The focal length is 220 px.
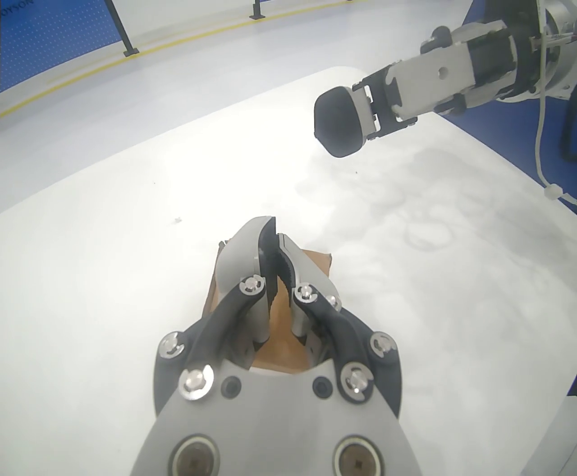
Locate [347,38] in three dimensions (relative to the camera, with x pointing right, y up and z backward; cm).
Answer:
(66.6, 199.4, -203.5)

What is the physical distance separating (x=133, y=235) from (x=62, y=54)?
2.953 metres

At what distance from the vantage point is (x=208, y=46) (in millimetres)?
2023

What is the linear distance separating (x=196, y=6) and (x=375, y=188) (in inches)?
122.10

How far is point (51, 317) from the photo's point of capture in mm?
218

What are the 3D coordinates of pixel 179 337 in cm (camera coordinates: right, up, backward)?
(-3.5, -3.5, -7.4)

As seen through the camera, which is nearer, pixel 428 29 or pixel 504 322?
pixel 504 322

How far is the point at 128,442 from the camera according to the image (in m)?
0.168

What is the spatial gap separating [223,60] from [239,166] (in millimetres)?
2191

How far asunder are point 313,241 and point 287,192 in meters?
0.080

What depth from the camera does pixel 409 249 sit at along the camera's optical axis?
0.251m

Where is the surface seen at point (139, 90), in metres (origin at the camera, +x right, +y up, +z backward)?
(-1.152, 1.210, -1.682)

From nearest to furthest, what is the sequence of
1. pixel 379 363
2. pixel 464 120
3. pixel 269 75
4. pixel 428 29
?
pixel 379 363 < pixel 464 120 < pixel 269 75 < pixel 428 29

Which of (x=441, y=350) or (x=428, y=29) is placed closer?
(x=441, y=350)

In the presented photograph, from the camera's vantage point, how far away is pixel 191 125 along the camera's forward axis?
366 millimetres

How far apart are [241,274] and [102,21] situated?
10.174 ft

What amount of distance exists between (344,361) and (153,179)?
0.340 meters

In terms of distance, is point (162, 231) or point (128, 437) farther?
point (162, 231)

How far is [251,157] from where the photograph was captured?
1.065ft

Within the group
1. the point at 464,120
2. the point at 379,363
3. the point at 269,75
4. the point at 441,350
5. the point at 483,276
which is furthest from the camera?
the point at 269,75

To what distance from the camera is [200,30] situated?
2219 millimetres

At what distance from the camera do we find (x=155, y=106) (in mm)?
1561

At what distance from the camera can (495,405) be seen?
176 millimetres
